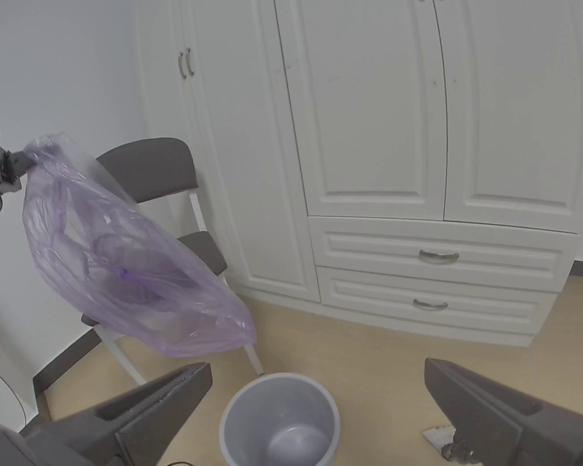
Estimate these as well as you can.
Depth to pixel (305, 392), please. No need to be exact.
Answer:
Its depth is about 42 cm.
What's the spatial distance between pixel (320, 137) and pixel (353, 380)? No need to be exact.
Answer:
Close to 72 cm.
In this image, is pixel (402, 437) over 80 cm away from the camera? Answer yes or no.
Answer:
No
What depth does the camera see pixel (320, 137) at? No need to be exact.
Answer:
Roughly 60 cm.
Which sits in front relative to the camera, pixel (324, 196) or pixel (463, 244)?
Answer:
Pixel (463, 244), it seems.
